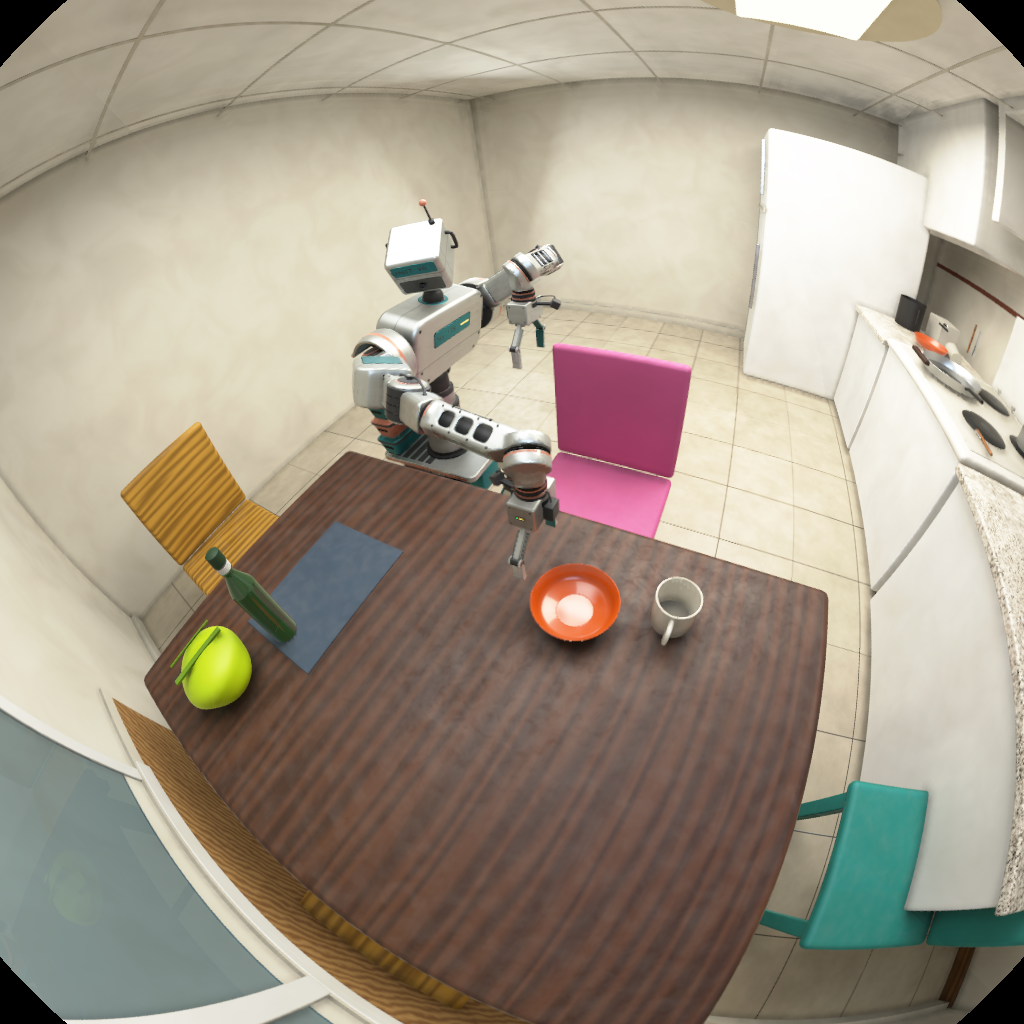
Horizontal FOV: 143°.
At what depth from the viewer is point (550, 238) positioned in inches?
149.07

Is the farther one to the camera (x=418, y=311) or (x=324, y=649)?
(x=418, y=311)

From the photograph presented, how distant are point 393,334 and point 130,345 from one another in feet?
6.214

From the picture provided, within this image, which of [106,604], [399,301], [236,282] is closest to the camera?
[106,604]

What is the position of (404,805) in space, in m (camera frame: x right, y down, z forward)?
(-0.200, 0.545, 0.606)

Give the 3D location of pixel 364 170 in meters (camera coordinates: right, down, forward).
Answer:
(-1.189, -2.754, 2.334)

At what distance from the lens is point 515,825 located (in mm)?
570

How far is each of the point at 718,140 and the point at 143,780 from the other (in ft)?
17.075

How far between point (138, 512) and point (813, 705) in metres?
2.339

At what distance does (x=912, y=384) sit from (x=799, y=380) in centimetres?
156.0

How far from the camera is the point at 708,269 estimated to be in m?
3.244

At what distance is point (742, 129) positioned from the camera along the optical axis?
2.045 metres

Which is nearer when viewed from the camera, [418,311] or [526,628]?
[526,628]

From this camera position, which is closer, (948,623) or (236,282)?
(948,623)

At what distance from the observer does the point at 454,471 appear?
158.0cm

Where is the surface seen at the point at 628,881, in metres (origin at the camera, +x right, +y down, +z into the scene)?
(0.197, 0.623, 0.470)

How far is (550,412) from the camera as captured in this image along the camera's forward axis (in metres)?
2.792

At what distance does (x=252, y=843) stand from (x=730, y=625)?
1.467 metres

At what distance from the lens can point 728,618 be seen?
2.617ft

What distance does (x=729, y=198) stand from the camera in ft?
8.589

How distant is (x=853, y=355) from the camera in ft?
7.096

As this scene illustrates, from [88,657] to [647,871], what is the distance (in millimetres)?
1849

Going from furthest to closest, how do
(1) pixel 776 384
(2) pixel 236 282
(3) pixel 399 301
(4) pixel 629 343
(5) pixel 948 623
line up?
1. (4) pixel 629 343
2. (3) pixel 399 301
3. (1) pixel 776 384
4. (2) pixel 236 282
5. (5) pixel 948 623
